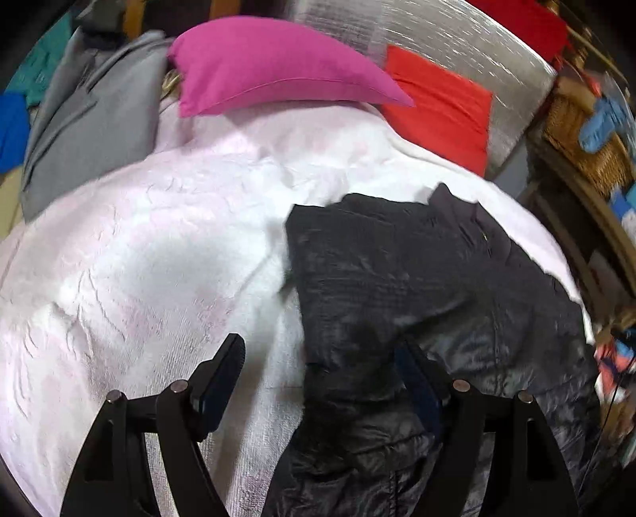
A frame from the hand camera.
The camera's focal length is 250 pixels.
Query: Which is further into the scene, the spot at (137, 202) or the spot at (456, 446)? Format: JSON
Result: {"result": "spot at (137, 202)"}
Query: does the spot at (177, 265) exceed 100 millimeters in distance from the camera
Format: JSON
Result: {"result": true}
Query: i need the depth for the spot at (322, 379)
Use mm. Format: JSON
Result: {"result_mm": 118}
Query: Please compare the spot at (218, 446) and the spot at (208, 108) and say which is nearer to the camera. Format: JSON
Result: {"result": "spot at (218, 446)"}
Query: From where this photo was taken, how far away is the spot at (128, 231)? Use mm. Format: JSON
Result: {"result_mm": 189}
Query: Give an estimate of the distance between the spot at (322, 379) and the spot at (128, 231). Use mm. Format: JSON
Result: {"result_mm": 228}
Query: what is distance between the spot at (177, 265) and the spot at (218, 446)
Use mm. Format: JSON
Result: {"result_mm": 143}
